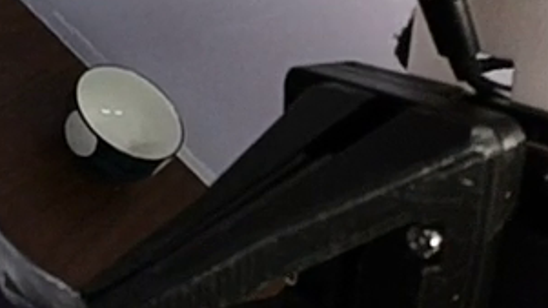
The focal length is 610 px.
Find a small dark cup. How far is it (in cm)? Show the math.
Location: (124, 126)
Opposite edges: (77, 87), (166, 163)
Span in the image = √((166 - 77)² + (163 - 87)²) = 117 px
Actual span ≈ 10.5 cm
Distance = focal length · actual span / span in the image = 610 · 10.5 / 117 = 54.7 cm
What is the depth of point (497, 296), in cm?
11.8
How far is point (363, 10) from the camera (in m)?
0.578
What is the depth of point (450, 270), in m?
0.109
